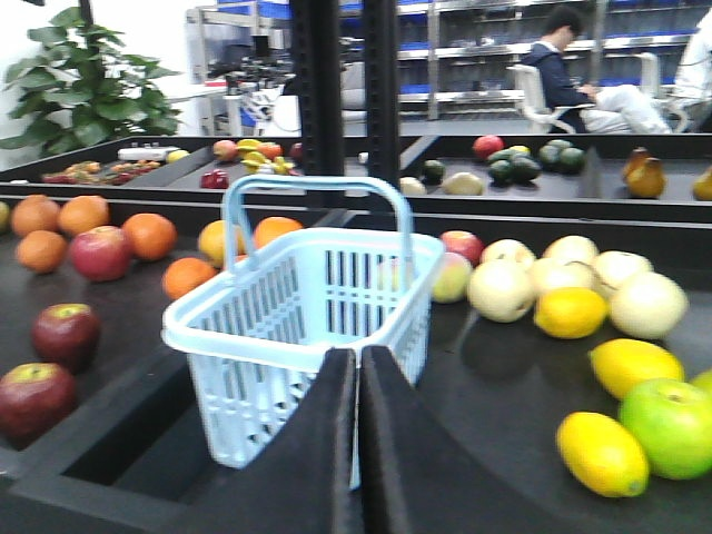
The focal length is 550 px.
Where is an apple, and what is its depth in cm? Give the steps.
Position in the image: (665, 412)
Endpoints: (665, 378), (665, 477)
Size in the image = 477 − 378 = 99 px
Real size ≈ 8.3 cm
Distance = focal length × real size / size in the image = 550 × 8.3 / 99 = 46.1 cm
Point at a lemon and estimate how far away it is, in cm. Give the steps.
Position in the image: (599, 451)
Endpoints: (579, 480), (627, 431)
Size in the image = √((627 − 579)² + (480 − 431)²) = 69 px
Real size ≈ 5.6 cm
Distance = focal length × real size / size in the image = 550 × 5.6 / 69 = 44.6 cm
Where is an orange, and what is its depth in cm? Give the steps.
Position in the image: (151, 234)
Endpoints: (142, 213), (162, 257)
Size in the image = √((162 − 142)² + (257 − 213)²) = 48 px
Real size ≈ 9.0 cm
Distance = focal length × real size / size in the image = 550 × 9.0 / 48 = 103.1 cm
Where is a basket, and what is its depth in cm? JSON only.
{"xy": [357, 292], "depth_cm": 66.1}
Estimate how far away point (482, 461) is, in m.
0.498
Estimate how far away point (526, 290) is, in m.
0.712
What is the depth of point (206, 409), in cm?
47.6
